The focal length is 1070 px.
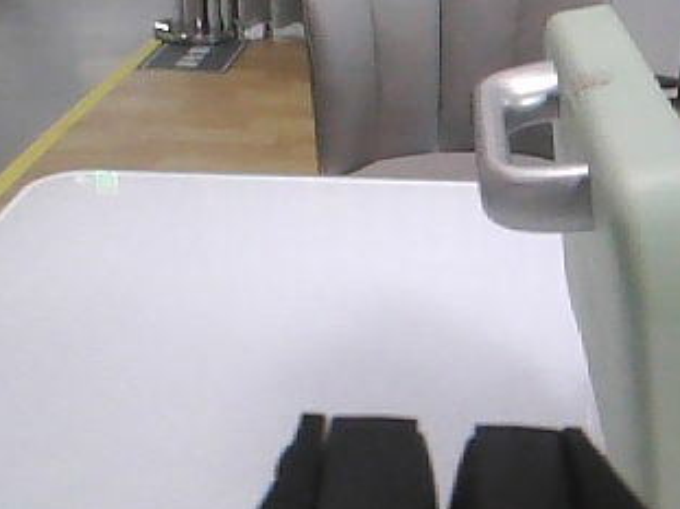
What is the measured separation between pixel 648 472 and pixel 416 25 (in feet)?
4.78

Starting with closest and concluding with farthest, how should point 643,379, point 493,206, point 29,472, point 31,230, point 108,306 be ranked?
1. point 643,379
2. point 493,206
3. point 29,472
4. point 108,306
5. point 31,230

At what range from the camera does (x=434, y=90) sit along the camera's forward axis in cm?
177.3

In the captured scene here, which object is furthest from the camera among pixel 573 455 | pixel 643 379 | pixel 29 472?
pixel 29 472

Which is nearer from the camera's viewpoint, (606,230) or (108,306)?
(606,230)

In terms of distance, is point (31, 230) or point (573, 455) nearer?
point (573, 455)

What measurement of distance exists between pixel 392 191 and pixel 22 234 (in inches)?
11.47

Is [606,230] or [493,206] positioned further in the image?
[493,206]

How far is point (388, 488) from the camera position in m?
0.10

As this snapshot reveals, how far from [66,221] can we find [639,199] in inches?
24.82

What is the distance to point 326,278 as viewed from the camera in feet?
2.53

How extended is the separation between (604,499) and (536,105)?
358 mm

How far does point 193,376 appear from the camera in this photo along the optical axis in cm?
66.2

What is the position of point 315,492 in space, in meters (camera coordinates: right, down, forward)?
(-0.002, 0.022, 0.099)

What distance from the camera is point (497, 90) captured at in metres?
0.44

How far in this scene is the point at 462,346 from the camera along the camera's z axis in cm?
68.3

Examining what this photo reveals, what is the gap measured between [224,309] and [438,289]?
14.8cm

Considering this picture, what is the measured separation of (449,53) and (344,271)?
3.465ft

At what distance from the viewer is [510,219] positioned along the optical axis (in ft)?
1.20

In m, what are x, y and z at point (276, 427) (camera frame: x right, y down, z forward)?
(-0.035, 0.097, 0.614)

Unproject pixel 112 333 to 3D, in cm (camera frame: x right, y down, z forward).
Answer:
(-14.5, 5.0, 71.1)

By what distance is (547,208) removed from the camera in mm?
354

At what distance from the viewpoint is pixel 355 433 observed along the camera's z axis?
0.359 feet
